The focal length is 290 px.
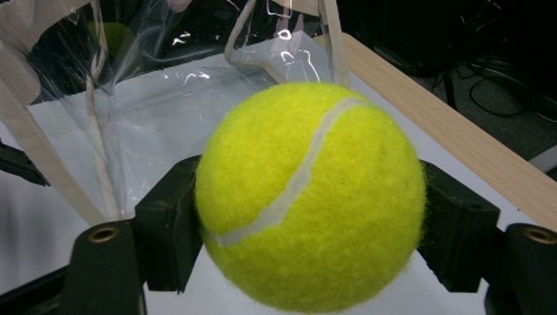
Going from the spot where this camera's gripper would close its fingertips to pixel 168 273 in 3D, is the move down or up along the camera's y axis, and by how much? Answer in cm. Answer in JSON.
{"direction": "down", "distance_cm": 2.2}

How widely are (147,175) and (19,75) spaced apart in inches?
7.10

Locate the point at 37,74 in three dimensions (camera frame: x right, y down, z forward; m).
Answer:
(-0.126, -0.044, 0.149)

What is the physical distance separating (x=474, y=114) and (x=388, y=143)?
1.550 metres

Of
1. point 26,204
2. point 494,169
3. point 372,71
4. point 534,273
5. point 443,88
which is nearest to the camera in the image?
point 534,273

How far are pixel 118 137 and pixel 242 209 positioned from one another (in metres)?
0.329

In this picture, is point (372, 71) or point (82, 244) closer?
point (82, 244)

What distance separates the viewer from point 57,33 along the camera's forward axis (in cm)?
22.6

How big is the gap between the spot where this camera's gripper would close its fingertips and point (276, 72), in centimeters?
32.3

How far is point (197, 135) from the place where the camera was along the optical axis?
34.2cm

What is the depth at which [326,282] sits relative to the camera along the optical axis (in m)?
0.063

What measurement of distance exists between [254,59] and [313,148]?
0.382 metres

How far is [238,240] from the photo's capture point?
0.214 feet

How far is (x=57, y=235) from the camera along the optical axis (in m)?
0.259

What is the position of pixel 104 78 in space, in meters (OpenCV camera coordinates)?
(-0.198, -0.090, 0.323)

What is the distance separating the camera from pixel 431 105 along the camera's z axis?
1.367ft

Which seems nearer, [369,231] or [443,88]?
[369,231]

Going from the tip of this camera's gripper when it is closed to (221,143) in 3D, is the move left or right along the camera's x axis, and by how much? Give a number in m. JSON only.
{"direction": "left", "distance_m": 0.023}

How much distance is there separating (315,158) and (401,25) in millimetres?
1587

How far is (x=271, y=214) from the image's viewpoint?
6.1 centimetres

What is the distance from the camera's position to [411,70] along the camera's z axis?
4.885 ft

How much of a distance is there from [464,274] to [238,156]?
0.209 feet

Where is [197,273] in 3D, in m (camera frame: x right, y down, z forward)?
(-0.068, 0.099, 0.242)

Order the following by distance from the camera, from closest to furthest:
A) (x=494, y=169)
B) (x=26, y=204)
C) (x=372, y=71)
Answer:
(x=26, y=204), (x=494, y=169), (x=372, y=71)

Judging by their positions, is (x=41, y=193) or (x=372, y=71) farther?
(x=372, y=71)

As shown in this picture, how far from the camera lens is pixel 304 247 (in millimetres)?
60

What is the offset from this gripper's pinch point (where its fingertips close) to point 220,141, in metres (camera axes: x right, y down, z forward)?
(-0.023, -0.011, -0.040)
